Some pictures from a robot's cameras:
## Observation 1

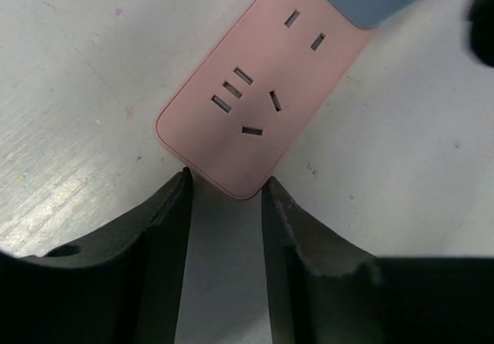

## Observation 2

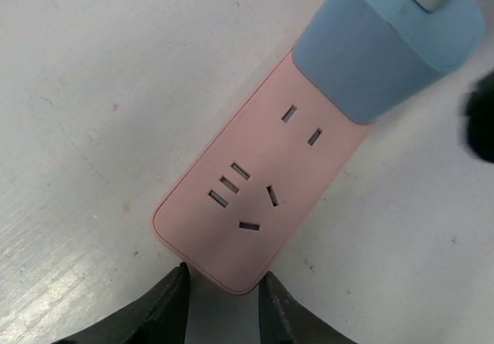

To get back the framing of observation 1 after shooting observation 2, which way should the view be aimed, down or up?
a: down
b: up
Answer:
a: down
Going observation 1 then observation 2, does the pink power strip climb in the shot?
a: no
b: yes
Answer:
a: no
